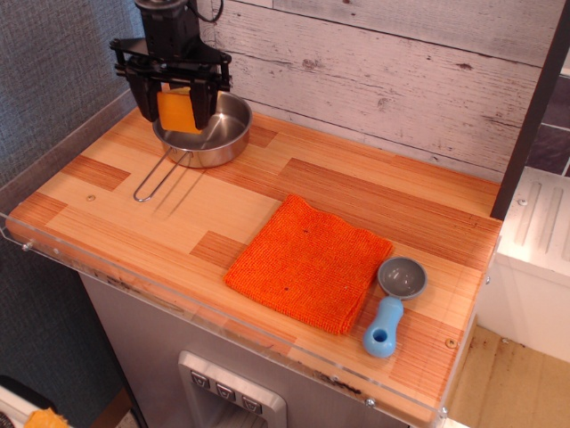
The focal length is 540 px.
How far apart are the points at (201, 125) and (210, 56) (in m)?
0.062
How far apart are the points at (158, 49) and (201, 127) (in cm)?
7.5
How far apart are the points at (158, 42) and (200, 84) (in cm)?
4.5
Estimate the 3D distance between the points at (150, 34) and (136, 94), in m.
0.060
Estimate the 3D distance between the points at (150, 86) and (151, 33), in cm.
6.2
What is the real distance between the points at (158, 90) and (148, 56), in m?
0.052
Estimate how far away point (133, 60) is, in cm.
44.8
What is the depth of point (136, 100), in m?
0.467
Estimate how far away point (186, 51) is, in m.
0.438
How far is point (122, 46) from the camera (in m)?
0.442
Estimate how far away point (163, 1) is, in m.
0.398
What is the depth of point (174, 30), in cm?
41.2
